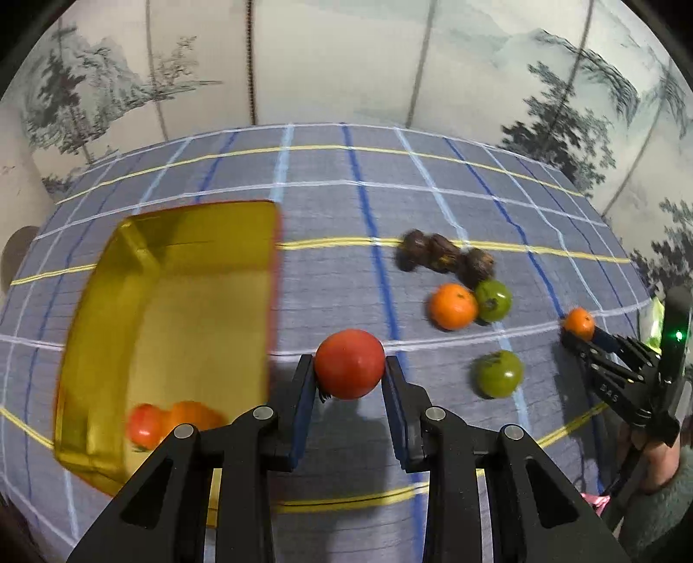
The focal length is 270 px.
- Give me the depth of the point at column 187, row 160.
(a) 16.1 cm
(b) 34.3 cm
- (b)
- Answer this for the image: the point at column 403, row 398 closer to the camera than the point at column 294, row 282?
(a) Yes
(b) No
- (a)
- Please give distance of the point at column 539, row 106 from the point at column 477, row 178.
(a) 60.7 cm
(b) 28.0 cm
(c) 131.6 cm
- (a)
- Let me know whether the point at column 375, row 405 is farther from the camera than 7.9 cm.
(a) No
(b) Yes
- (b)
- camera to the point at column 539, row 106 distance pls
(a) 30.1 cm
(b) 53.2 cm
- (b)
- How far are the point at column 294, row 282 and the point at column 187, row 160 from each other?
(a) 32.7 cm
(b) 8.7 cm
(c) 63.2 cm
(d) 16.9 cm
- (a)
